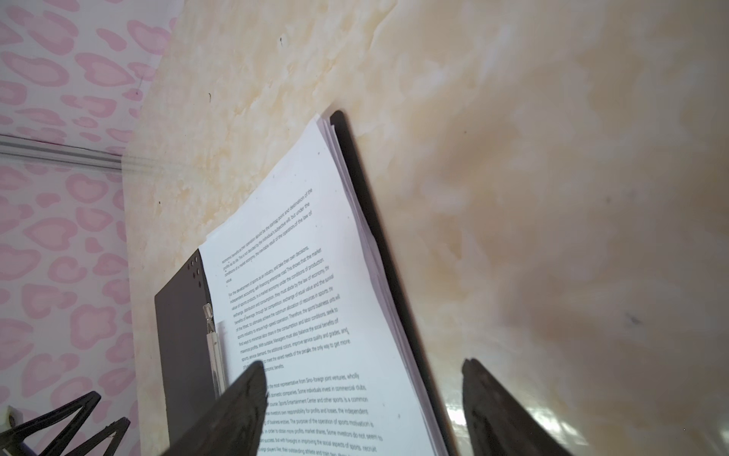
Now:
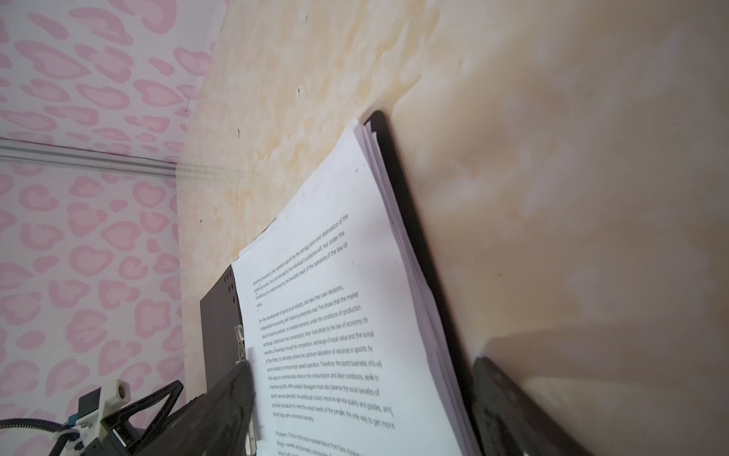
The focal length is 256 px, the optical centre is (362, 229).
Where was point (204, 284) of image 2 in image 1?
[165, 268]
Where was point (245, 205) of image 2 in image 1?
[220, 164]
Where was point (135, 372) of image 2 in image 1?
[71, 389]
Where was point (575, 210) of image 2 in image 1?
[512, 66]
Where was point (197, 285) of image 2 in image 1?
[155, 274]
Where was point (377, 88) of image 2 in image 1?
[359, 19]
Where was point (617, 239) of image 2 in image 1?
[539, 76]
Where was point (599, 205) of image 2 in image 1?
[526, 57]
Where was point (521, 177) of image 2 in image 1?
[475, 55]
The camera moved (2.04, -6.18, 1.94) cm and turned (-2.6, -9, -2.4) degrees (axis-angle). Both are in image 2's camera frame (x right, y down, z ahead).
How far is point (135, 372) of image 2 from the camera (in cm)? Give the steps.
Match in image 1: (71, 389)
Lens distortion: small, but non-square pixels can throw off triangulation
Estimated depth: about 61.4 cm
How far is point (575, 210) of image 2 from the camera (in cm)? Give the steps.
Match in image 1: (512, 66)
Lens distortion: small, but non-square pixels can throw off triangulation
Estimated depth: about 7.5 cm
